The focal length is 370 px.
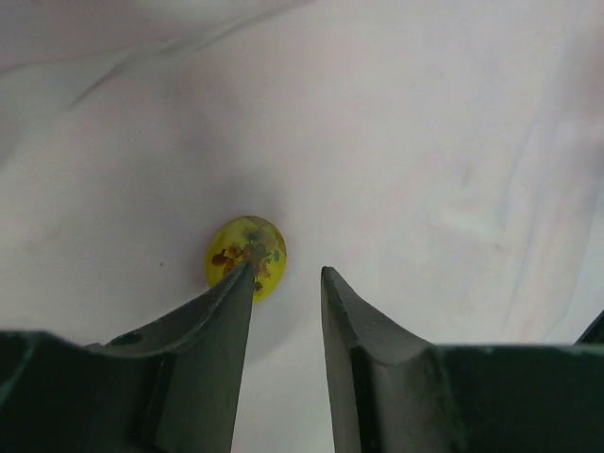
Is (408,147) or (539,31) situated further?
(539,31)

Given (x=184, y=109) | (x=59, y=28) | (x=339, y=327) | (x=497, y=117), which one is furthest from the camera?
(x=497, y=117)

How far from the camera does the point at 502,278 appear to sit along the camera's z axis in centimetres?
30.5

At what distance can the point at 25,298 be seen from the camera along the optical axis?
13.7 centimetres

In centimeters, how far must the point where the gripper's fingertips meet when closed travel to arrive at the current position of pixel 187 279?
5.0

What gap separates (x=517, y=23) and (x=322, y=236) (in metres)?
0.202

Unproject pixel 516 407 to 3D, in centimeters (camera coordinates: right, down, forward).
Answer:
(1.8, 1.5, 3.0)

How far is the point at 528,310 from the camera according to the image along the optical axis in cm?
34.2

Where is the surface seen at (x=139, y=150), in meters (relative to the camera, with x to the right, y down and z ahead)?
(-0.064, -0.031, 0.146)

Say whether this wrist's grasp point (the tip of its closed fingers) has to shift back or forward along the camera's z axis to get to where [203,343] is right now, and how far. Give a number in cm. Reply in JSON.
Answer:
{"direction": "back", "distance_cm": 7.0}

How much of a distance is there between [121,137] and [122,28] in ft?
0.128

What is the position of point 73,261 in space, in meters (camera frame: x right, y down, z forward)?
(-0.089, 0.013, 0.143)

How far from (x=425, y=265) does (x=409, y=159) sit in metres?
0.075

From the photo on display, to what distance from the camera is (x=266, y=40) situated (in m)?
0.163

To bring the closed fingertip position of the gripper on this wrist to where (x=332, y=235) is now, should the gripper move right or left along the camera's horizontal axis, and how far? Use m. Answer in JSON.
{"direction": "right", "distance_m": 0.024}

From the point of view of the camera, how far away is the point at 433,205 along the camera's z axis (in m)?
0.242

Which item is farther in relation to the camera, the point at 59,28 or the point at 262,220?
the point at 262,220

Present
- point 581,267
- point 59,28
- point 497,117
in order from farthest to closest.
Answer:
point 581,267
point 497,117
point 59,28

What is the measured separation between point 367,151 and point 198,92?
96 millimetres

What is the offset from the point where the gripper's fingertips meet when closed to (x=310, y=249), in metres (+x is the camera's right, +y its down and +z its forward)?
(0.011, -0.007, 0.050)

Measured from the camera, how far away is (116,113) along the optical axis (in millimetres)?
139

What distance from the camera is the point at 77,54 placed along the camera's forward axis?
0.129 metres

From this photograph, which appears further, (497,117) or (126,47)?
(497,117)

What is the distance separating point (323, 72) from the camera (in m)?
0.180

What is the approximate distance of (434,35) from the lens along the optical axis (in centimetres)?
21.2

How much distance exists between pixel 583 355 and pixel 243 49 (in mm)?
161

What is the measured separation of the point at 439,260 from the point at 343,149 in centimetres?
11.6
